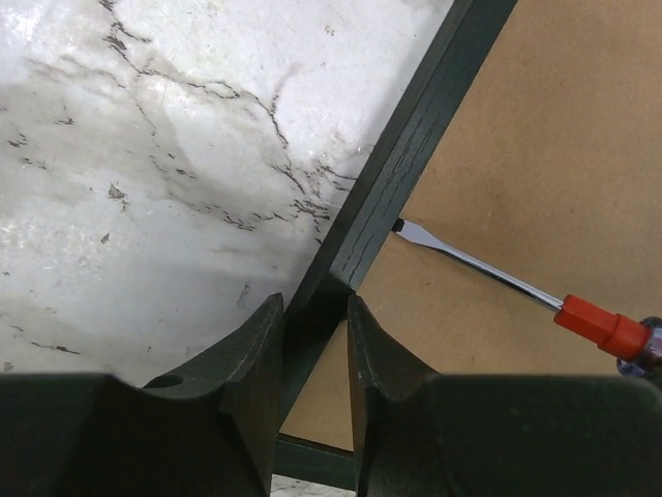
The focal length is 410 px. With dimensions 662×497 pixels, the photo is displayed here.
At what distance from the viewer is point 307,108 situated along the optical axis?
0.139 m

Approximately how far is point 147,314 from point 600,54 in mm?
202

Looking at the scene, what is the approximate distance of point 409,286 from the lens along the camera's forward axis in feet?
0.538

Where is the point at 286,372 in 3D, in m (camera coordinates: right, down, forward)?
(-0.018, 0.044, 0.151)

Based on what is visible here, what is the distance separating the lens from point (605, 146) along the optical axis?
0.583 feet

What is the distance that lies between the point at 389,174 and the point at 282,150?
0.126ft

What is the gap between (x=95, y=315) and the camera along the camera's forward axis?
133 mm

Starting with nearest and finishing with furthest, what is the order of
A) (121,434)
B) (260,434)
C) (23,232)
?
(121,434) → (260,434) → (23,232)

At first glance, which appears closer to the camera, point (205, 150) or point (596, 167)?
point (205, 150)

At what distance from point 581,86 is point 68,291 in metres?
0.207

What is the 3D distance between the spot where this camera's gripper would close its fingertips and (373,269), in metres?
0.026

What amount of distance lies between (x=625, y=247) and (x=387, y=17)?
0.159 m

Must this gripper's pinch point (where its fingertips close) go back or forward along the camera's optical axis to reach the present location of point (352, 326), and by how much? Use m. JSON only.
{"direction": "back", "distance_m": 0.036}

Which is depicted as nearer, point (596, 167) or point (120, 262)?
point (120, 262)

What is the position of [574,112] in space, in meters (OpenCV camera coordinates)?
(0.100, -0.059, 0.167)

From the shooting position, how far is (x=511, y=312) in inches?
7.29

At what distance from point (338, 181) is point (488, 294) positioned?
8.5cm

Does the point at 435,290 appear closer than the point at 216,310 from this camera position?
No

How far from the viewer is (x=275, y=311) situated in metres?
0.126

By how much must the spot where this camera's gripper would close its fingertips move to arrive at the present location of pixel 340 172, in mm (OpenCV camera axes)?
(9, -49, 0)

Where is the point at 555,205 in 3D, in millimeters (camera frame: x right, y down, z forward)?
(97, -21, 177)

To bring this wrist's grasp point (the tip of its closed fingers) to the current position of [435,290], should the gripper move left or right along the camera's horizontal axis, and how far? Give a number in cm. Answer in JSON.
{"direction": "right", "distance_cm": 4.9}

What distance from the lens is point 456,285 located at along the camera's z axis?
171 mm

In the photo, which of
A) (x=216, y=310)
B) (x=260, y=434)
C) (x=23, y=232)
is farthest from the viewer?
(x=216, y=310)

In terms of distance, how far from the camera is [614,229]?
0.192 m

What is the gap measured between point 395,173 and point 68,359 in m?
0.128

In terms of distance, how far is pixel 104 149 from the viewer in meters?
0.122
